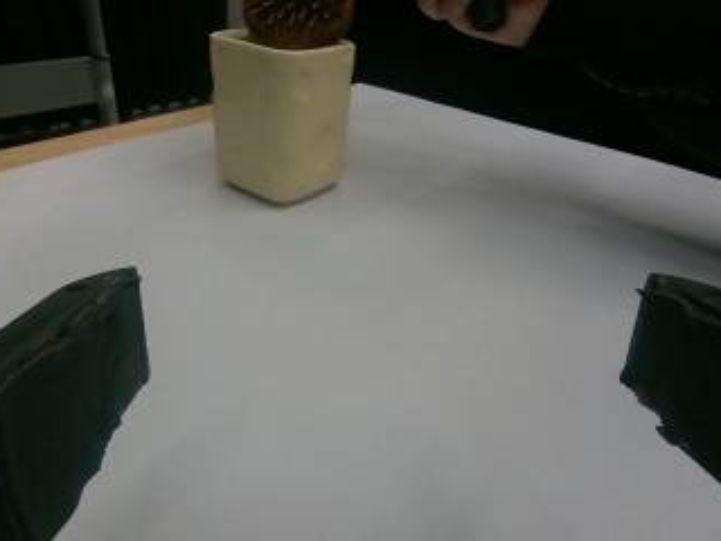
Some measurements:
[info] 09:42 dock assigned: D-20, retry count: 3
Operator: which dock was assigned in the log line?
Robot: D-20
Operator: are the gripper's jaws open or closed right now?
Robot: the gripper is open, with a wide gap between its jaws.
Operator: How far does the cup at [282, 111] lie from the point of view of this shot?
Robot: 32.5 centimetres
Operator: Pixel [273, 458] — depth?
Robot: 19.1 centimetres
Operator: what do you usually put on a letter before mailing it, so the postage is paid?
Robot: a stamp
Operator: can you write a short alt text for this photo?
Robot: a cream square pot with a brown bristly object in its top stands on a white table, seen from between two dark gripper jaws.
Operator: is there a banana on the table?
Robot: no, there isn't one
